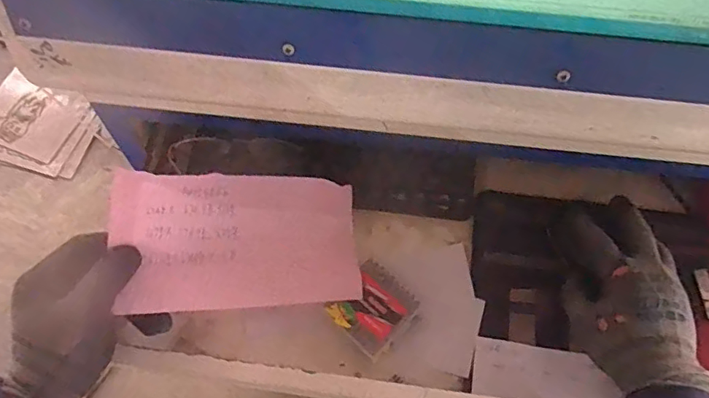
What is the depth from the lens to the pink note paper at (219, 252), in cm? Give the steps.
Edges: (107, 244), (352, 228)
True size parallel to the image plane ≈ 20.5 cm
Apparent size = √((352 - 107)² + (244 - 228)²) = 246 px
Focal length ≈ 540 px
Distance from the camera = focal length · true size / apparent size = 540 · 20.5 / 246 = 45.0 cm
